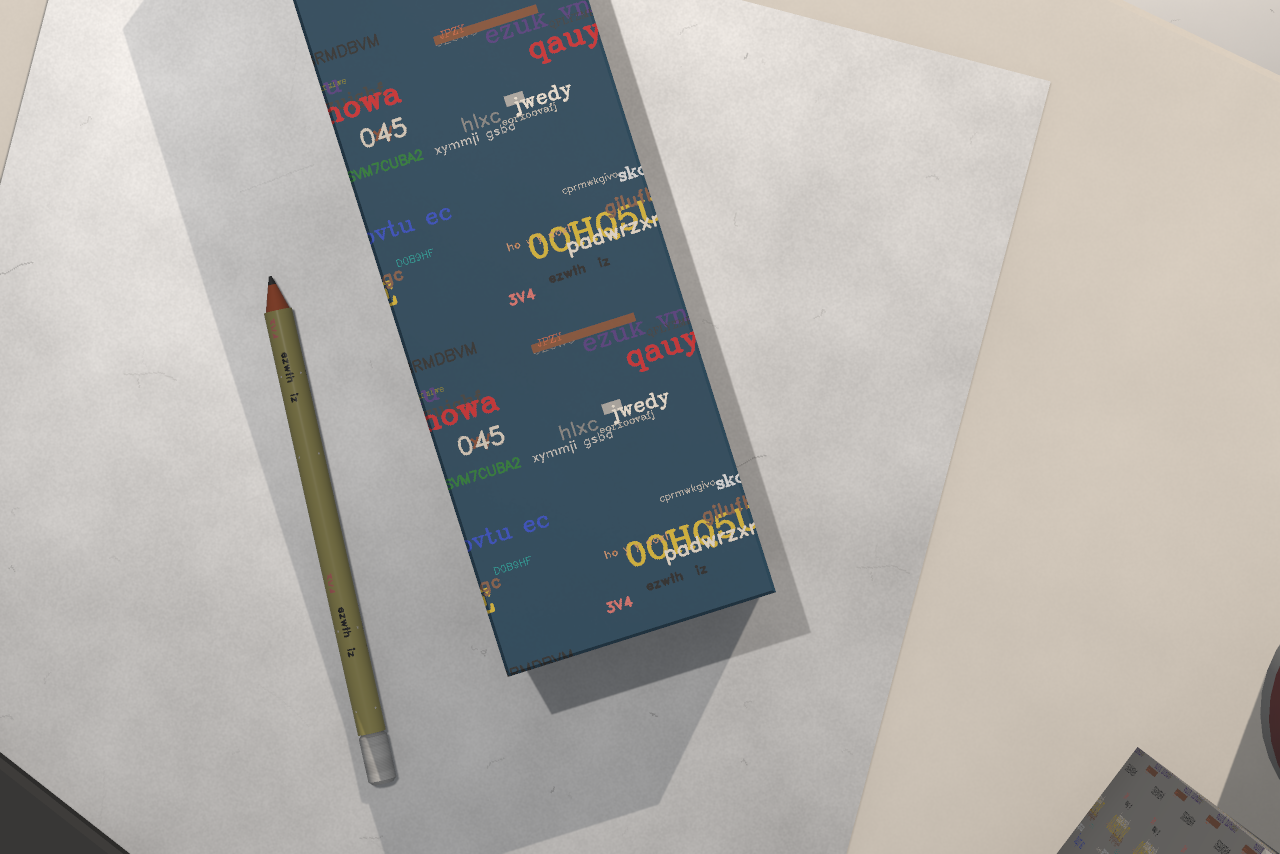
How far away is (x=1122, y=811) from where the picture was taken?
0.945m

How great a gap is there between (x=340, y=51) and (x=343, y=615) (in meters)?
0.152

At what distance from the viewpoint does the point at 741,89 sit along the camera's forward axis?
38.79 inches

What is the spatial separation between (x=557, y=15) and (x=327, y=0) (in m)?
0.056

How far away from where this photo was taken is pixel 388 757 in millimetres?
982

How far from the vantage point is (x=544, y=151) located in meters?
0.919

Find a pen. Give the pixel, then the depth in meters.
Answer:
[328,538], 0.980 meters

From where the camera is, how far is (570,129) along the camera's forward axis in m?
0.919

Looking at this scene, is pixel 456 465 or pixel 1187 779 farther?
pixel 1187 779

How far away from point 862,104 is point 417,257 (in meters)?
0.136

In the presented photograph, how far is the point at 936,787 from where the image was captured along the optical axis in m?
0.990

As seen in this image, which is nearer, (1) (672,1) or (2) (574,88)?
(2) (574,88)

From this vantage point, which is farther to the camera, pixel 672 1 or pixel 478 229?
pixel 672 1

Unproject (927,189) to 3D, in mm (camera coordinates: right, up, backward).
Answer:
(75, 62, -985)

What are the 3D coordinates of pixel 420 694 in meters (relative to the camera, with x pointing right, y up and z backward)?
(-0.057, -0.070, -0.988)

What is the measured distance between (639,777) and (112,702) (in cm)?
13.8

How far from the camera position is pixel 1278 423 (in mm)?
988

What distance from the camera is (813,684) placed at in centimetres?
98.7
